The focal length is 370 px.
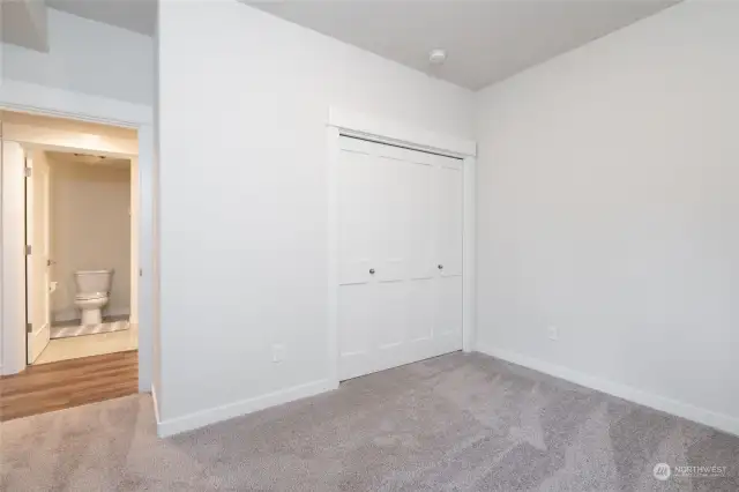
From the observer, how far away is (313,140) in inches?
103

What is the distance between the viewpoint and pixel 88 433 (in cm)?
208

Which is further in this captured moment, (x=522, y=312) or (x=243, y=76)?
(x=522, y=312)

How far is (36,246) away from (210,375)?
9.25 ft

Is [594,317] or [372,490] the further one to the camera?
[594,317]

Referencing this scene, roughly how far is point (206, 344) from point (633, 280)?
2838 millimetres

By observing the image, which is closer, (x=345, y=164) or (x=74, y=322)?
(x=345, y=164)

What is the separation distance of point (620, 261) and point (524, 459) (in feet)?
5.15

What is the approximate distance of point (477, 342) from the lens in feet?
11.9

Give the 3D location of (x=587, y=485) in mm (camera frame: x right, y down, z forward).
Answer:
(968, 1066, 1637)

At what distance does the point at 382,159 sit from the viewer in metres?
3.05

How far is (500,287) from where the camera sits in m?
3.43

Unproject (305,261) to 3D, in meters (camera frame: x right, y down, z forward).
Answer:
(-0.45, 0.11, 2.58)

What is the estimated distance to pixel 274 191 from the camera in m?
2.45

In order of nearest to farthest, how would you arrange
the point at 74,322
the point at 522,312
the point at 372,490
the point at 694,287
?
the point at 372,490, the point at 694,287, the point at 522,312, the point at 74,322

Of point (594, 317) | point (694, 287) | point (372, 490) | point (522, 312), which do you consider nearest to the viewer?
point (372, 490)

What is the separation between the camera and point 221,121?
2242 mm

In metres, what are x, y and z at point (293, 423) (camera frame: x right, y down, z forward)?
(-0.45, 1.06, 2.20)

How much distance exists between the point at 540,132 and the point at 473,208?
89 cm

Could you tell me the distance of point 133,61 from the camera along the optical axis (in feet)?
8.55

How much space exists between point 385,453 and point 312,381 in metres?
0.89

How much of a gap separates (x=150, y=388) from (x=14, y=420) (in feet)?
2.40

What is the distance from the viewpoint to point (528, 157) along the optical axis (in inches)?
125
